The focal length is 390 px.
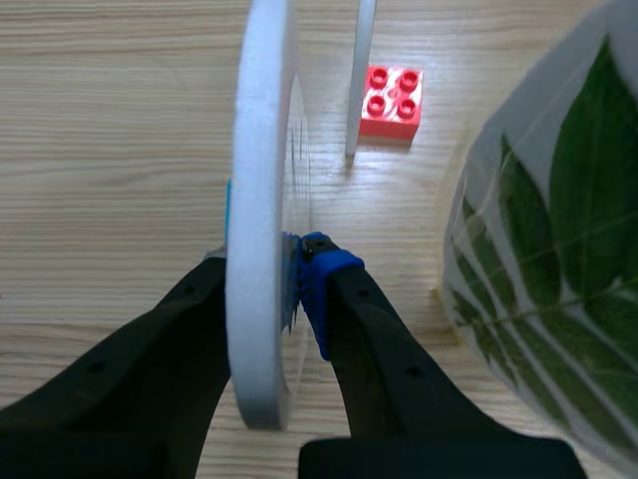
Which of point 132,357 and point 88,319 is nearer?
point 132,357

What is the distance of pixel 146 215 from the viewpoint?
0.222 m

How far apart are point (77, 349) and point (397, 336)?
203 mm

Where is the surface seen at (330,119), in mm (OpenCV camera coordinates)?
(3, -70, 233)

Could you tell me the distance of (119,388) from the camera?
6.1 centimetres

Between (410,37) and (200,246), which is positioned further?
(410,37)

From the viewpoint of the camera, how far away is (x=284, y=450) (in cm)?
19.9

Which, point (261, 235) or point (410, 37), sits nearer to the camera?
point (261, 235)

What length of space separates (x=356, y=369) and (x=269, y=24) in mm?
69

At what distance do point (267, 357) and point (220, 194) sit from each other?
0.562ft

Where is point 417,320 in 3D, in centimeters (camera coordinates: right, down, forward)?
(5.0, 4.5, 21.1)

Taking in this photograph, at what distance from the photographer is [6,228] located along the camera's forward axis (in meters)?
0.220

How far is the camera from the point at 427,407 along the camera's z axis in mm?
58

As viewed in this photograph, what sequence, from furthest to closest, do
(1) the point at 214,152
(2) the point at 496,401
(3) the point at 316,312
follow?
(1) the point at 214,152 → (2) the point at 496,401 → (3) the point at 316,312

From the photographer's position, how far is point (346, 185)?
225mm

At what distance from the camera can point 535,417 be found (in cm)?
20.2

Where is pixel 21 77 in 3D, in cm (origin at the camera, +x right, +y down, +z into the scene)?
(-18.7, -9.9, 23.7)

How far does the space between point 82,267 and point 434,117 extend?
0.220 m

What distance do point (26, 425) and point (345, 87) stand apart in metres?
0.224

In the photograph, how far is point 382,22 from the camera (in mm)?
245

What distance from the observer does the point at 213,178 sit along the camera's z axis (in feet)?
0.740

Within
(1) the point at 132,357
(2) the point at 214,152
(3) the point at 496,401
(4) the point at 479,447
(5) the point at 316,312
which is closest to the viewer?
(4) the point at 479,447

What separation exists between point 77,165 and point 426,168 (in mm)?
204
